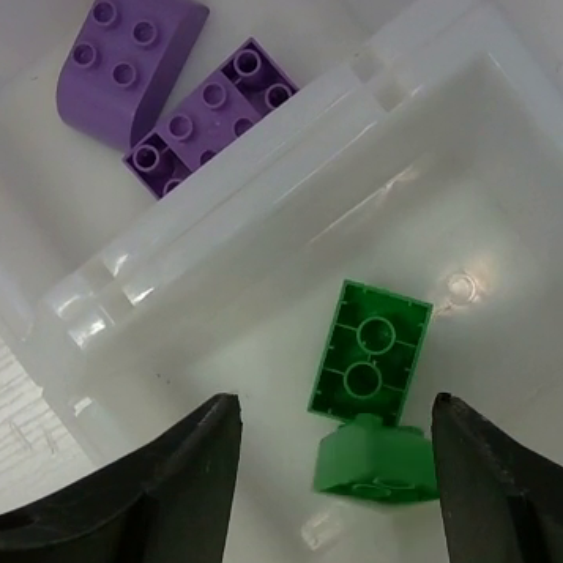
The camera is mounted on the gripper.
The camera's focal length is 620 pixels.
> If you pan a magnifier downward starting at the photo's top edge, which of the green brick at (379, 325) or the purple brick at (141, 29) does it pass over first?
the purple brick
> If one person said the green brick at (379, 325) is left of the purple brick at (141, 29) and another said the purple brick at (141, 29) is left of the green brick at (379, 325), which claim would be wrong, the first claim or the second claim?
the first claim
> Suppose the purple brick at (141, 29) is moved to where the green brick at (379, 325) now sits. Which way does it go in the image, left or right?
right
